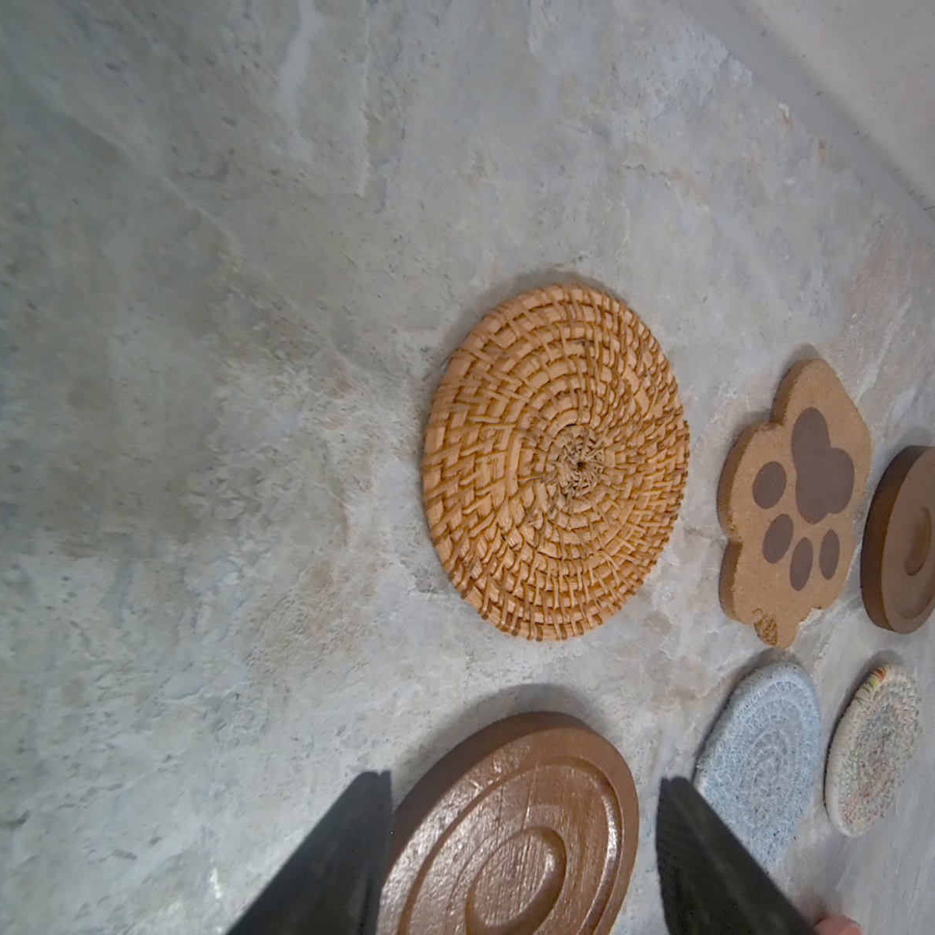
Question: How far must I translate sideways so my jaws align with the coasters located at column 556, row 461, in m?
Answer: Right 0.011m

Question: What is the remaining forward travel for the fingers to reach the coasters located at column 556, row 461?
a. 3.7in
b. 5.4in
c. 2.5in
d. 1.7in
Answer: a

